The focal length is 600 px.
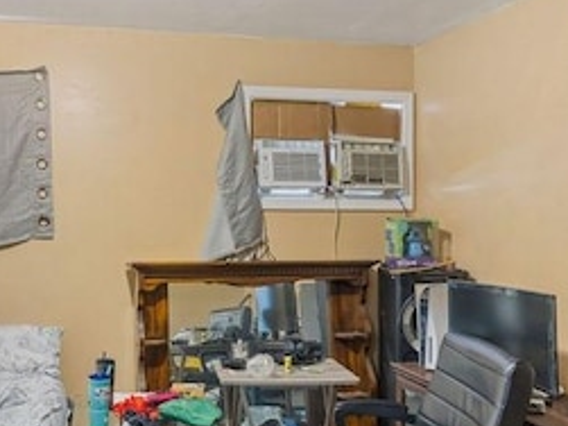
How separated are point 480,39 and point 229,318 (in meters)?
2.09

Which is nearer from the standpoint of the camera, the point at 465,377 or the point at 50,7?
the point at 465,377

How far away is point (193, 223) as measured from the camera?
356 cm

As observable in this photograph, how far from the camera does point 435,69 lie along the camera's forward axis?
3.97m

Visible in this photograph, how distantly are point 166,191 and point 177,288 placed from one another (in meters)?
0.58

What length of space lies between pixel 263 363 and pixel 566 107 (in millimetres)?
1873

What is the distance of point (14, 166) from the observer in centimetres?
314

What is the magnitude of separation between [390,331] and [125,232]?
162 centimetres

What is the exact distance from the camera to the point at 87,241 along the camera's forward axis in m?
3.31

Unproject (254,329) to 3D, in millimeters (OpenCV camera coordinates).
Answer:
(-207, 691, 3564)

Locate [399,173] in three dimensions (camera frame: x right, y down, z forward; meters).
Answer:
(0.66, -0.24, 3.99)

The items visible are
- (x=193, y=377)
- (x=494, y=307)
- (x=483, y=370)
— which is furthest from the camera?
(x=193, y=377)

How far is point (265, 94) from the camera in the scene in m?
3.74

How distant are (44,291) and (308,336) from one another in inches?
62.7

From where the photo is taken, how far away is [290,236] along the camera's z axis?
3.76 meters

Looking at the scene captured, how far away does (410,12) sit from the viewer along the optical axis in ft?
11.4

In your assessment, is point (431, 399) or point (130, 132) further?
point (130, 132)

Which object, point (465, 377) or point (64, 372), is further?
point (64, 372)

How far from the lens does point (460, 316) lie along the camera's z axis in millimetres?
3093

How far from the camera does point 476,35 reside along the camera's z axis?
3.66 meters

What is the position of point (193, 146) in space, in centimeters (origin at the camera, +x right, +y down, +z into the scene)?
(-57, -40, 357)

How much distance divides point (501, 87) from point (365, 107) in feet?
2.62

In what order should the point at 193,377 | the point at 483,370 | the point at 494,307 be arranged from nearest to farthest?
the point at 483,370 → the point at 494,307 → the point at 193,377
